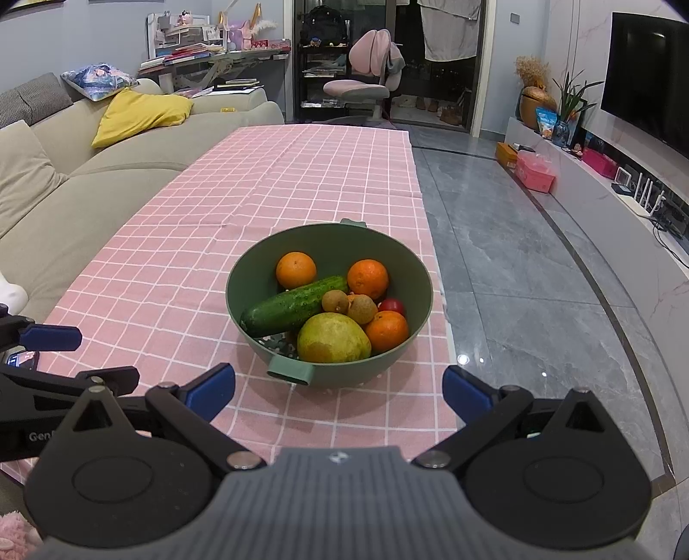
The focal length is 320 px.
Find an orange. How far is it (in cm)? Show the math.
Pixel: (295, 271)
Edge pixels: (276, 275), (314, 263)
Size in pixels = √((314 − 276)² + (275 − 263)²) = 40 px
Actual size ≈ 4.4 cm
Depth = focal length × actual size / size in pixels = 320 × 4.4 / 40 = 35.2 cm
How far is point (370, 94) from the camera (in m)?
1.939
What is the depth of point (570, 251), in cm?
121.0
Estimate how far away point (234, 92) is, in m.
1.381
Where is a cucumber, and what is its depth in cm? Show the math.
Pixel: (285, 312)
Edge pixels: (289, 290), (301, 325)
Size in pixels = √((301 − 289)² + (325 − 290)²) = 37 px
Actual size ≈ 3.5 cm
Depth = focal length × actual size / size in pixels = 320 × 3.5 / 37 = 30.3 cm
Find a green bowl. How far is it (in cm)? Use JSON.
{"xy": [333, 246], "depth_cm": 37.6}
